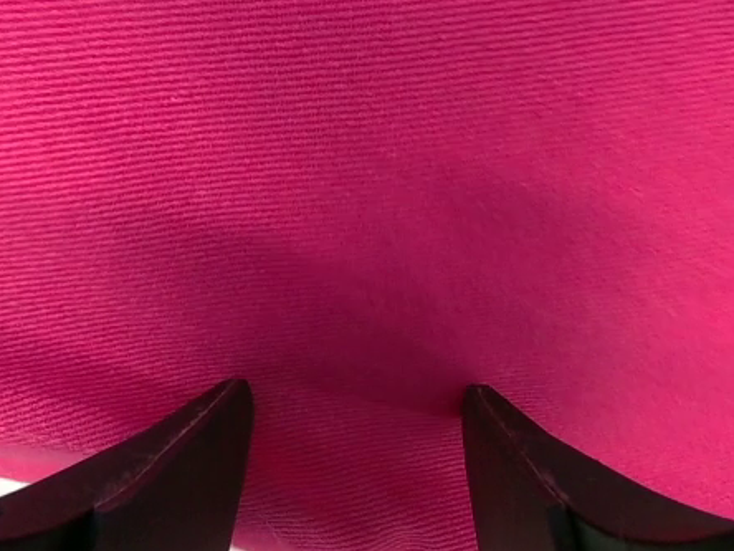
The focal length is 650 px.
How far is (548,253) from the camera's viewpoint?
0.475 feet

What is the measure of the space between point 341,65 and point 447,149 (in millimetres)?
27

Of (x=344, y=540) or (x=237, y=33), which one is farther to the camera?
(x=344, y=540)

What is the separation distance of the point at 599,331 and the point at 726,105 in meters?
0.055

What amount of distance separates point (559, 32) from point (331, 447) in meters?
0.107

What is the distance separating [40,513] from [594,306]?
12.1 centimetres

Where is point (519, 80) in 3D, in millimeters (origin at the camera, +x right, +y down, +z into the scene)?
(31, -39, 131)

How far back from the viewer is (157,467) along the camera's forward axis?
93 mm

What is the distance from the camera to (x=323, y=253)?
0.142 meters

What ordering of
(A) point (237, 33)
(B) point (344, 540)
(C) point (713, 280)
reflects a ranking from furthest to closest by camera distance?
1. (B) point (344, 540)
2. (C) point (713, 280)
3. (A) point (237, 33)

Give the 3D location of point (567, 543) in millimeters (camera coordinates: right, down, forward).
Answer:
(22, 29, 68)

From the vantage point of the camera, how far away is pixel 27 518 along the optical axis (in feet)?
0.235

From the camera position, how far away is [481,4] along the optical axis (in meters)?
0.126

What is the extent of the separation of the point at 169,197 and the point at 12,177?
31 millimetres

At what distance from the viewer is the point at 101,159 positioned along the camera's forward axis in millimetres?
132

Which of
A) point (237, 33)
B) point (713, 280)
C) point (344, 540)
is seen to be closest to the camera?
point (237, 33)

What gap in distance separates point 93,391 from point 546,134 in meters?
0.115

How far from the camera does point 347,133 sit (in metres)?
0.133

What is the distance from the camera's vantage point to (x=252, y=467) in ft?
0.528

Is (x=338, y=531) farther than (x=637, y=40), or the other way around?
(x=338, y=531)

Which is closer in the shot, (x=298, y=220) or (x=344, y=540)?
(x=298, y=220)

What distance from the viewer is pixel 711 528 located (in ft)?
0.212

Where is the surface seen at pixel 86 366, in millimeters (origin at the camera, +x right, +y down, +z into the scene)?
(-64, 21, 147)
